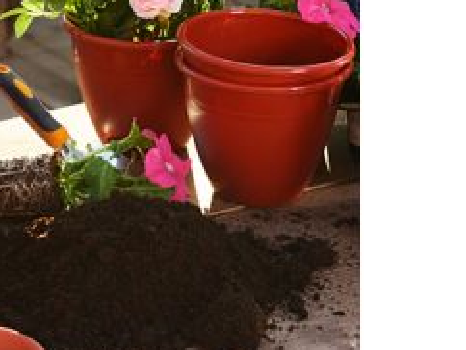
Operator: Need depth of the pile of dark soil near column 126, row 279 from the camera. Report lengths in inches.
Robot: Estimated at 82.7 in.
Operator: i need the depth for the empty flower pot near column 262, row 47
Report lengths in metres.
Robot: Roughly 2.400 m from the viewpoint.
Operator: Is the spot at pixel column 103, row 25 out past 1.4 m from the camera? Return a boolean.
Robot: True
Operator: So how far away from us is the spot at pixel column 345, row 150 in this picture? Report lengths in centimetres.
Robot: It's roughly 250.0 cm from the lens.
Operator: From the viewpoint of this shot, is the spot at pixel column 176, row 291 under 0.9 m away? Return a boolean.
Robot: False
